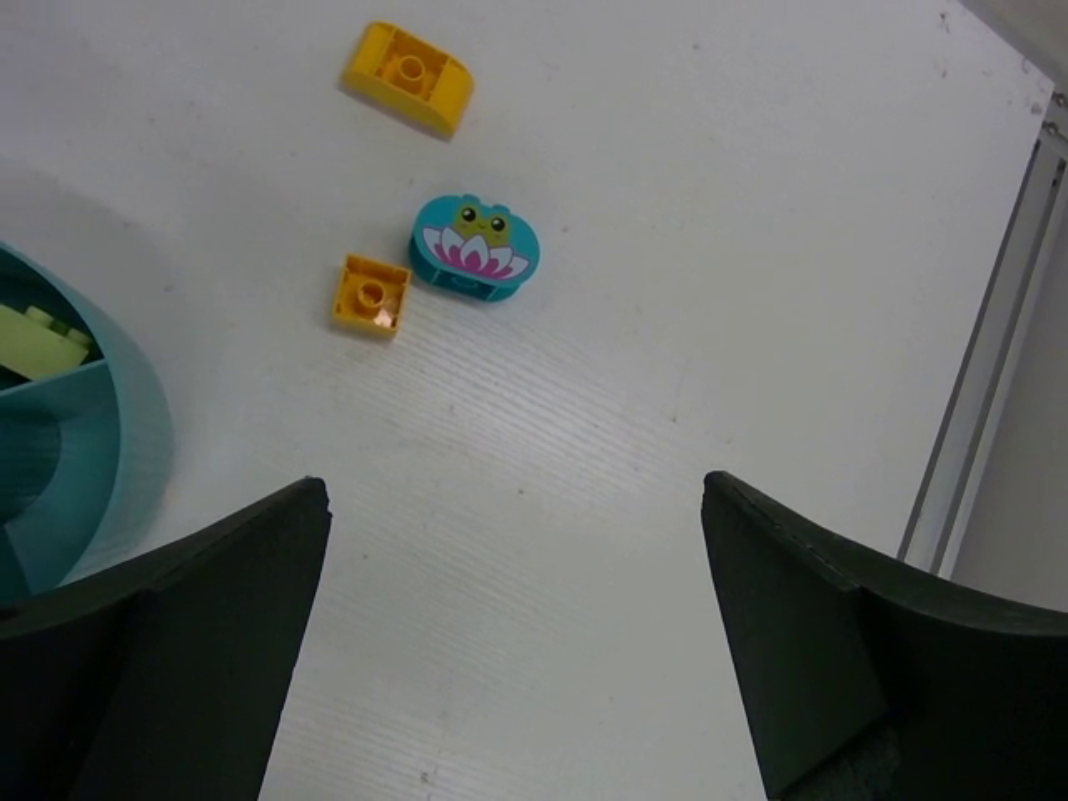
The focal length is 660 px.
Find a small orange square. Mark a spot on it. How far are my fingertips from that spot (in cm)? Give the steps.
Where the fingertips would meet: at (514, 490), depth ≈ 14.9 cm
Small orange square: at (372, 287), depth ≈ 31.9 cm
Ahead = object depth - fingertip depth = 31.9 - 14.9 = 17.0 cm
Right of the fingertips ≈ -7.4 cm
Down from the fingertips ≈ -7.6 cm
Straight-line distance = √(ahead² + right² + down²) = √(17.0² + (-7.4)² + (-7.6)²) = 20.0 cm
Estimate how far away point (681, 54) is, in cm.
40.3
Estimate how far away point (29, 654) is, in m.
0.062
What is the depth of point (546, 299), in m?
0.363
